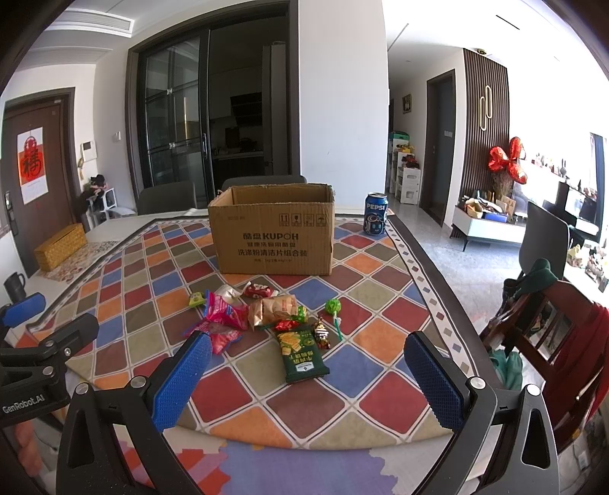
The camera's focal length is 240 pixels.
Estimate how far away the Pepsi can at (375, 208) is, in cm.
64.7
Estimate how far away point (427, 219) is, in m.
2.911
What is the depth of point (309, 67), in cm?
114.4
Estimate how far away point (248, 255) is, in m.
0.443
